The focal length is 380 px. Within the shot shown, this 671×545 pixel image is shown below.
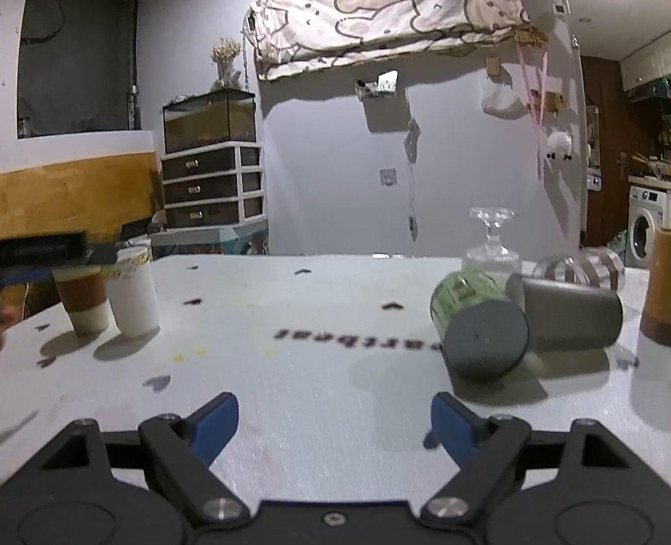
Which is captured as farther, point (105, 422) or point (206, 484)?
point (105, 422)

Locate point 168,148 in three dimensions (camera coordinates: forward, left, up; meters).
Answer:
(1.225, 0.590, 0.448)

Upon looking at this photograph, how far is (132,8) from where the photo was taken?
129.2 cm

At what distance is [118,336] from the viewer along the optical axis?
16.17 inches

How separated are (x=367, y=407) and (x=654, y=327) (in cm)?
31.8

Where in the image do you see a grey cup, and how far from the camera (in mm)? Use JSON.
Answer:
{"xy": [568, 314], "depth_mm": 282}

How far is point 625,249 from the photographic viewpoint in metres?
2.451

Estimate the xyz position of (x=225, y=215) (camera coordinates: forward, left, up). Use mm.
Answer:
(1202, 356, 186)

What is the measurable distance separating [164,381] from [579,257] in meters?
0.439

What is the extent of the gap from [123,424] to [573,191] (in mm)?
1251

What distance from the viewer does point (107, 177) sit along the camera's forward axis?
4.076 ft

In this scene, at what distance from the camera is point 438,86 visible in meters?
1.076

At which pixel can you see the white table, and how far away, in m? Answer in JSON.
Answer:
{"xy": [304, 368], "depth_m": 0.326}

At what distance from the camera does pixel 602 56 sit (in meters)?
2.223

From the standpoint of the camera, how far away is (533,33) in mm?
880

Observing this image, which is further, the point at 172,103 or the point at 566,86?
the point at 172,103

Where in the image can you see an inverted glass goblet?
(491,250)

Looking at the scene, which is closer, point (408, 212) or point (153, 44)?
point (408, 212)

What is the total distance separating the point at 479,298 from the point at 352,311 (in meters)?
0.197

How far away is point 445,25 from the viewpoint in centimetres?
97.0
